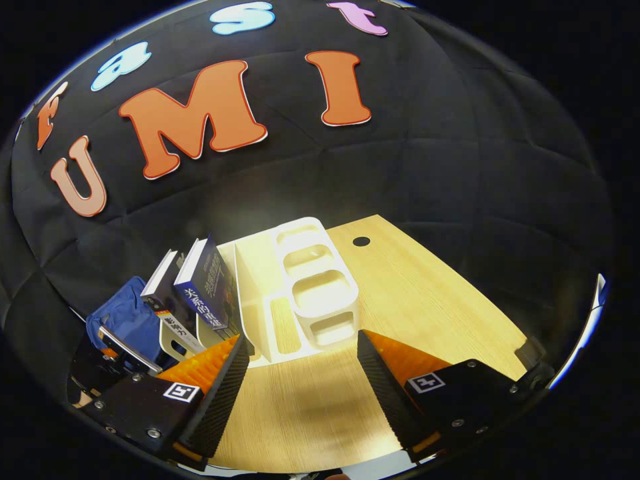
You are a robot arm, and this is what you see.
The actual distance between point (197, 221) and the bookshelf at (305, 293) is close to 47.9 cm.
The distance of the table at (431, 293) from the schoolbag at (128, 323) is about 79.5 cm.
Measured from the camera, the bookshelf at (305, 293) is 34.7 cm away.
